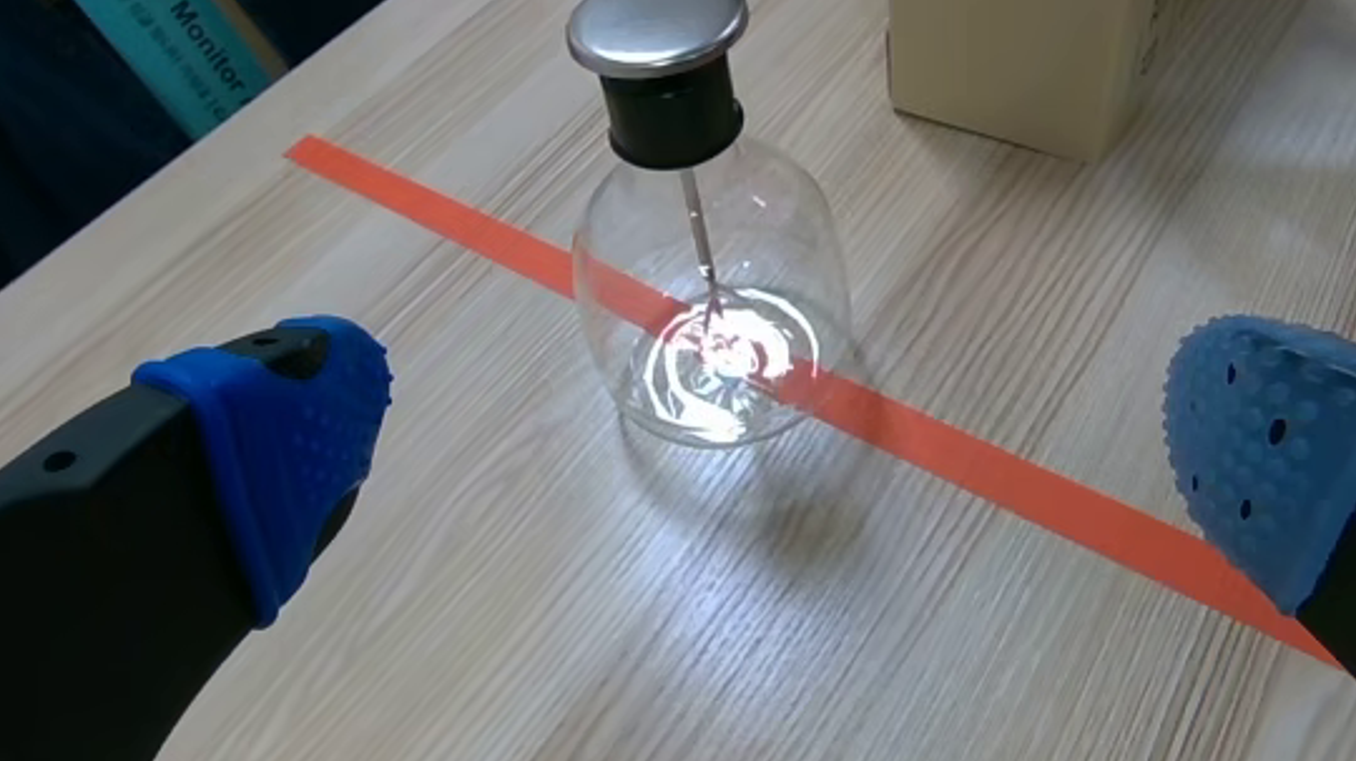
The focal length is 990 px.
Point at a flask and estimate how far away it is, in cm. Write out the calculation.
Pixel: (711, 287)
Edges: (576, 237), (810, 178)
Apparent span = √((810 − 576)² + (237 − 178)²) = 241 px
Physical span ≈ 7.9 cm
Distance = focal length × physical span / apparent span = 990 × 7.9 / 241 = 32.5 cm
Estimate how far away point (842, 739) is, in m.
0.285
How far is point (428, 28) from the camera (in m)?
0.577
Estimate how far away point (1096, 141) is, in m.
0.403
